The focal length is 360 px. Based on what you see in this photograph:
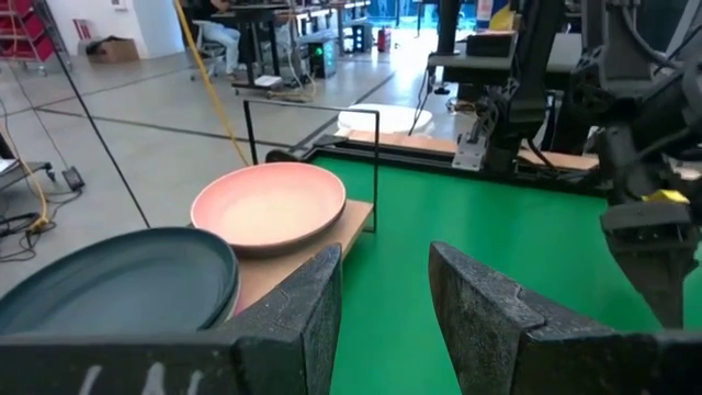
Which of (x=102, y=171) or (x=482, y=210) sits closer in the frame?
(x=482, y=210)

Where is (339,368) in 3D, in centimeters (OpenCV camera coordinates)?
(-1.4, 16.4, 34.7)

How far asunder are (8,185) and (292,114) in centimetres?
217.9

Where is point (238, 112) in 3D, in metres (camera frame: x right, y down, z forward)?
(-1.160, -0.890, 3.566)

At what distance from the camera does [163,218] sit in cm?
204.4

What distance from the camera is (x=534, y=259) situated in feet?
1.544

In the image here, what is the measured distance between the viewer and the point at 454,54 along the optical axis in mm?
960

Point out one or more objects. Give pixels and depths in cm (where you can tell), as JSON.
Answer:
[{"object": "dark blue-grey plate", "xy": [121, 280], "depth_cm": 35.1}, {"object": "pink plate", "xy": [269, 206], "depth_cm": 50.7}, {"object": "wooden shelf", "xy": [329, 236]}]

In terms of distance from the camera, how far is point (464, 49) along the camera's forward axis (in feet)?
3.171

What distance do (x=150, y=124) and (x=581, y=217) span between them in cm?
373.4

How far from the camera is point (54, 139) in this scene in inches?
123.45

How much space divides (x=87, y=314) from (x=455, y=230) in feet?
1.482

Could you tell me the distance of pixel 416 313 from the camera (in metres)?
0.402

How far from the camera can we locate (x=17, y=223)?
204.5 centimetres

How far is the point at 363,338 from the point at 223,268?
0.531 feet

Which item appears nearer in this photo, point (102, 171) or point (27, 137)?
point (102, 171)

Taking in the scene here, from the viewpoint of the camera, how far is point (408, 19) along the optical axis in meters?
4.594

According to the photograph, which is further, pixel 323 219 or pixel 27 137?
pixel 27 137
